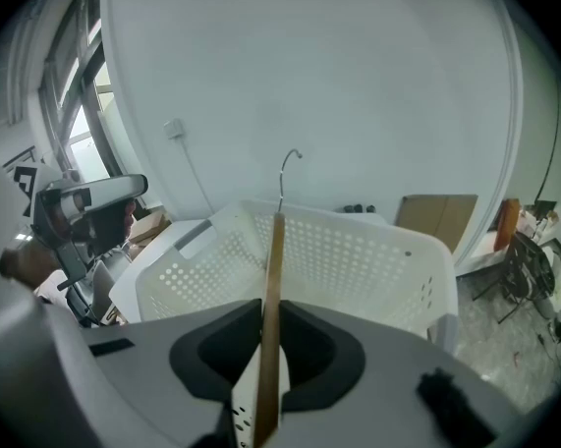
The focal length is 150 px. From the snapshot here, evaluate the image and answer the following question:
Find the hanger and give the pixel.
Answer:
[273, 298]

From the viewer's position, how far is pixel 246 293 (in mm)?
358

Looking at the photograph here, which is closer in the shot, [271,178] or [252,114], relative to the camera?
[252,114]

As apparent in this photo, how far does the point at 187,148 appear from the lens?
626 mm

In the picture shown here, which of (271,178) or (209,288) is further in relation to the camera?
(271,178)

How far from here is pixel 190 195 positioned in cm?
79.4

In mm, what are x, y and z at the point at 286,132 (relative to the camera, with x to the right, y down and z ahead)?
(27, -373, 547)

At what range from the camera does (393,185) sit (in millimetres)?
609

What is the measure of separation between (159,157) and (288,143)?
73.1 cm

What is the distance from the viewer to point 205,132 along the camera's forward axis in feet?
1.878

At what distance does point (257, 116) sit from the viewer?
51.8 cm

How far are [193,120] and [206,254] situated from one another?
65.8 cm

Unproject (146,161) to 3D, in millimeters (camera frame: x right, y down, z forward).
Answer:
(-802, -386, 663)

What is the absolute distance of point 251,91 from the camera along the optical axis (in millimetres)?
458

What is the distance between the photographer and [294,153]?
599 mm

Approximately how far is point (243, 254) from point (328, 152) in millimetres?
527

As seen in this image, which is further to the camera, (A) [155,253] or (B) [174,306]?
(A) [155,253]

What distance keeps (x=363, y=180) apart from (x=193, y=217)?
101.7cm
